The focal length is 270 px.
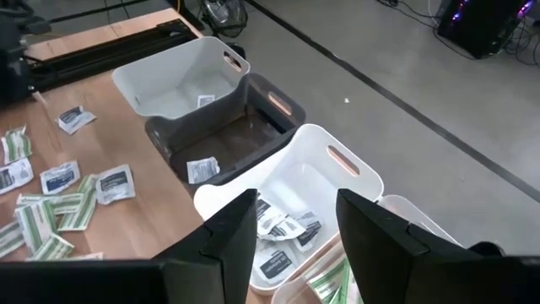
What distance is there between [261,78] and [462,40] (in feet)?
8.507

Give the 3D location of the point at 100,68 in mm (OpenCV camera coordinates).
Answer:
(-355, -169, 550)

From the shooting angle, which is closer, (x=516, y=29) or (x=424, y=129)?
(x=424, y=129)

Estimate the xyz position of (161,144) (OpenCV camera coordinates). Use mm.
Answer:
(-166, -11, 396)

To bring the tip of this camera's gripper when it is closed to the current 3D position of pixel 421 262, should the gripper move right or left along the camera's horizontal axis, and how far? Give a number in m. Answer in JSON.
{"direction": "right", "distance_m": 0.019}

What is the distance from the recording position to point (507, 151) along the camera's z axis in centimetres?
160.6

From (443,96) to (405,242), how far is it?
220.9 centimetres

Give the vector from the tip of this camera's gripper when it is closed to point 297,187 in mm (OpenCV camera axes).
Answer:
(21, 33, 291)

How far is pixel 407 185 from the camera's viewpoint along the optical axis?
1432 millimetres

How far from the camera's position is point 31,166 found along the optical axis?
0.405 m

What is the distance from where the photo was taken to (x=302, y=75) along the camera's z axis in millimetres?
1979

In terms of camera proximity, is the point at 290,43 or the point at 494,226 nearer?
the point at 494,226

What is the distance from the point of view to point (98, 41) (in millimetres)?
612

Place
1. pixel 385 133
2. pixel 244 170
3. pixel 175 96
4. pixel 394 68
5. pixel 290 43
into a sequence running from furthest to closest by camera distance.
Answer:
pixel 290 43, pixel 394 68, pixel 385 133, pixel 175 96, pixel 244 170

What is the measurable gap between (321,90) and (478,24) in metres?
1.454

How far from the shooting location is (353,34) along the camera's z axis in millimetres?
2378

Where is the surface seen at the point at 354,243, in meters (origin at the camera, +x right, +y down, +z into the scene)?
(0.025, 0.029, 0.087)

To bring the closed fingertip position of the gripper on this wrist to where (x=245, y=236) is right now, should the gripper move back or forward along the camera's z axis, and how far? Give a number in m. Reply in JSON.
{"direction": "back", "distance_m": 0.030}

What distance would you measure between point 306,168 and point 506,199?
1.526 metres

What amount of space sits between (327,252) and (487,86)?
2357 mm

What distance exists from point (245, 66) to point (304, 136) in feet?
0.568

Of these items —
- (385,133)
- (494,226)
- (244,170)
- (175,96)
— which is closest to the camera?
(244,170)

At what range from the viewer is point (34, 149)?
0.427 metres

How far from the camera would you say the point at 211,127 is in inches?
17.87

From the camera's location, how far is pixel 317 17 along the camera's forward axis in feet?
8.330

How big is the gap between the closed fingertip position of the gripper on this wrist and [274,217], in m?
0.260
